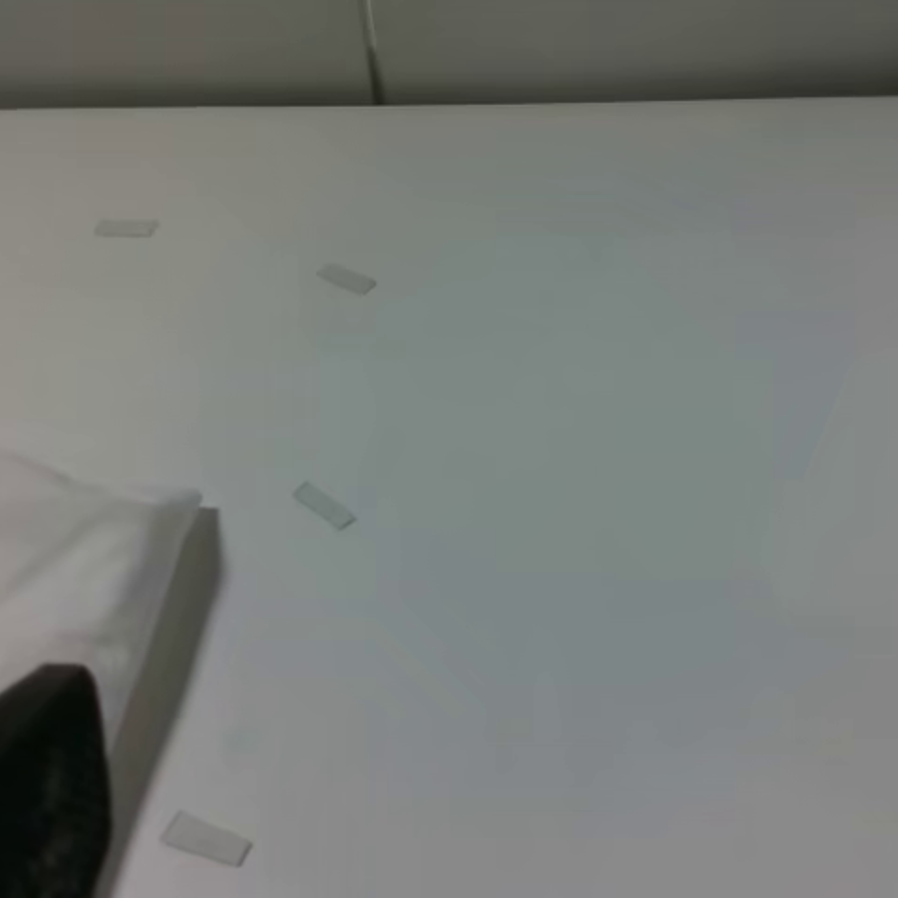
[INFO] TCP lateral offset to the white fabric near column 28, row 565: left: 16 cm
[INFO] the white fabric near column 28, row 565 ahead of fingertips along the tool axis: 25 cm
